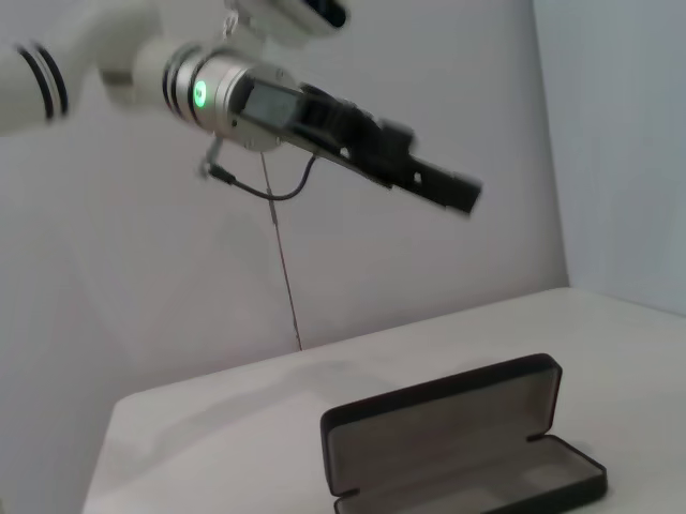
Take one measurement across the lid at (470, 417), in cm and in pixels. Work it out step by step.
True size ≈ 15.2 cm
Endpoints: (324, 457), (556, 395)
Apparent size = √((556 - 324)² + (457 - 395)²) = 240 px
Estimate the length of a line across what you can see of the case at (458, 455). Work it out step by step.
True size ≈ 14.8 cm
Endpoints: (330, 489), (546, 433)
Apparent size = √((546 - 330)² + (489 - 433)²) = 223 px
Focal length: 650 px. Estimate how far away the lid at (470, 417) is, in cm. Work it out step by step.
Distance = focal length × true size / apparent size = 650 × 15.2 / 240 = 41.2 cm
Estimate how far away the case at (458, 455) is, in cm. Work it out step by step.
Distance = focal length × true size / apparent size = 650 × 14.8 / 223 = 43.1 cm
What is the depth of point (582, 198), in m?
0.765
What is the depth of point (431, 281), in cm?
80.2
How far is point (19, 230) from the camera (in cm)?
67.8
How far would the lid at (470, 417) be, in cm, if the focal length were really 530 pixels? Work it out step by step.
Distance = focal length × true size / apparent size = 530 × 15.2 / 240 = 33.6 cm
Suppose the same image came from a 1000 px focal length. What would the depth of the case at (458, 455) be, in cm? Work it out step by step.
Distance = focal length × true size / apparent size = 1000 × 14.8 / 223 = 66.4 cm
